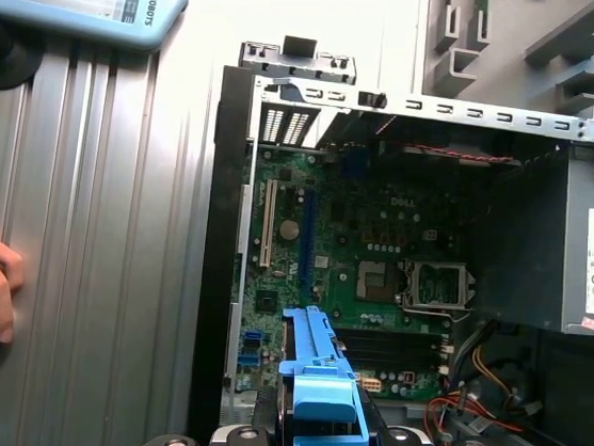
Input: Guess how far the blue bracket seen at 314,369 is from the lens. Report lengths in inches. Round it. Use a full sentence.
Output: In camera coordinates, the blue bracket seen at 314,369 has a depth of 5 inches.
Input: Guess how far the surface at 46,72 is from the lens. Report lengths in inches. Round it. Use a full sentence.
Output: In camera coordinates, the surface at 46,72 has a depth of 17 inches.
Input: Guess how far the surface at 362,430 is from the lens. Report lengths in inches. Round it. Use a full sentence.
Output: In camera coordinates, the surface at 362,430 has a depth of 5 inches.
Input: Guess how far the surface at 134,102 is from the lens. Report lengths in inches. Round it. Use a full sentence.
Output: In camera coordinates, the surface at 134,102 has a depth of 17 inches.
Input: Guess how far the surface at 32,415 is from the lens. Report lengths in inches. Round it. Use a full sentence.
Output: In camera coordinates, the surface at 32,415 has a depth of 15 inches.
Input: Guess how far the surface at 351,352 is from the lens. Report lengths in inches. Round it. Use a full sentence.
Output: In camera coordinates, the surface at 351,352 has a depth of 16 inches.
